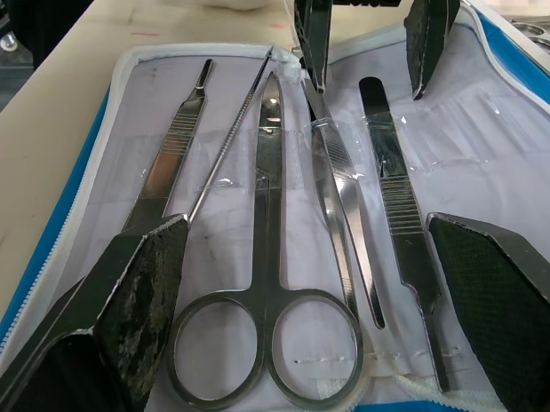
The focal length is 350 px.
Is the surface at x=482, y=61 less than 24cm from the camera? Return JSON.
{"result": true}

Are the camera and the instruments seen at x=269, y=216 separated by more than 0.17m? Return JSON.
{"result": false}

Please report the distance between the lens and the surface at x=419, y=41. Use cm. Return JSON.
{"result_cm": 13.7}

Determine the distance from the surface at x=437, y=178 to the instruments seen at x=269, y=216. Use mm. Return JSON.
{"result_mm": 56}

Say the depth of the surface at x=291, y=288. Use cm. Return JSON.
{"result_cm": 9.1}

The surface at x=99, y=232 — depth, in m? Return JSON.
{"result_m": 0.097}

